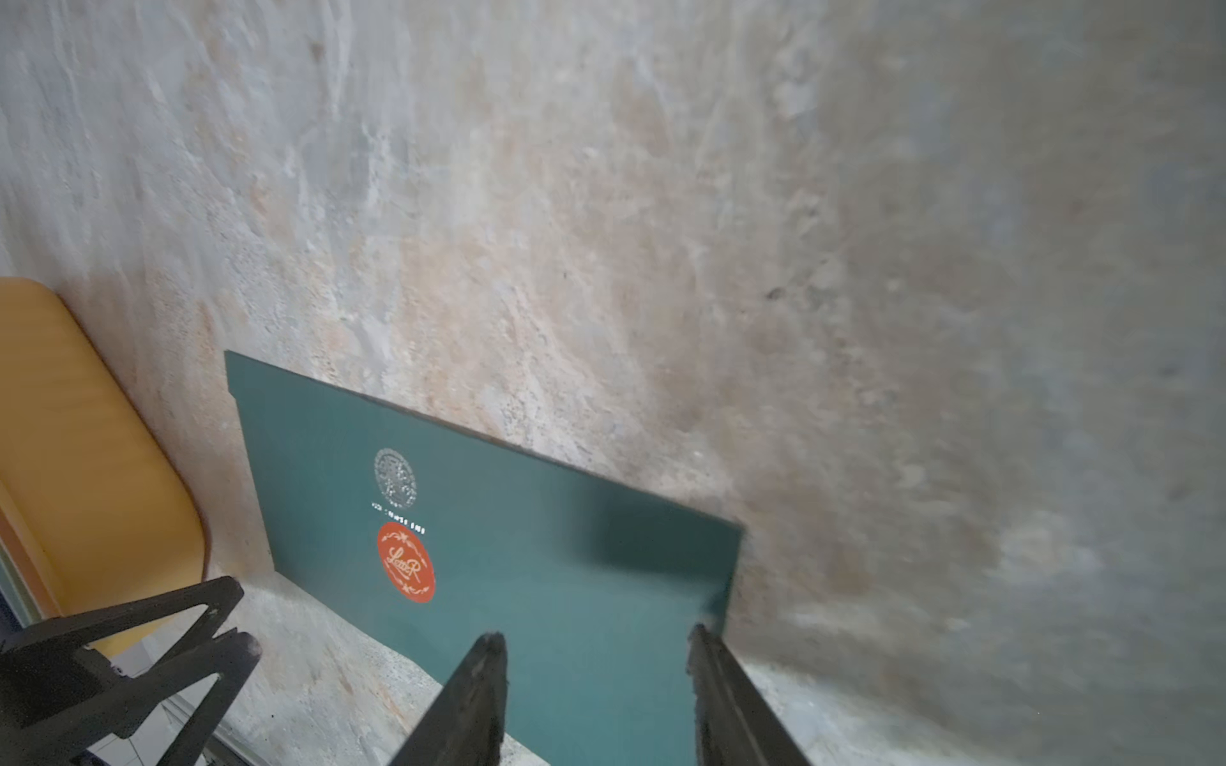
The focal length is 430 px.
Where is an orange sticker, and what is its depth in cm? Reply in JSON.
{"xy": [402, 551], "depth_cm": 16.2}
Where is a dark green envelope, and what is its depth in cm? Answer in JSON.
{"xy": [568, 560], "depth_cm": 11.9}
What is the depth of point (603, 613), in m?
0.12
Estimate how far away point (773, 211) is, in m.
0.07
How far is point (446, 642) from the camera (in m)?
0.16
